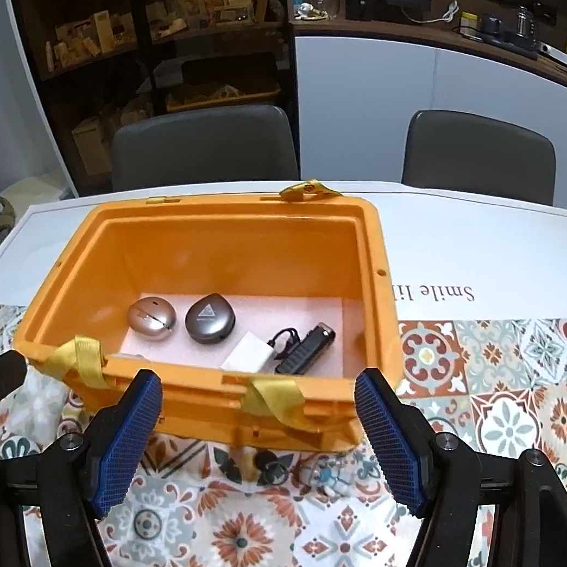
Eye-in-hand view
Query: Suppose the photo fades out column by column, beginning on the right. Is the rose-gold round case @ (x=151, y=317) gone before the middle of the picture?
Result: no
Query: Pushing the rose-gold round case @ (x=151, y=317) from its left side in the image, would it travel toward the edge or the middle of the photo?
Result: the middle
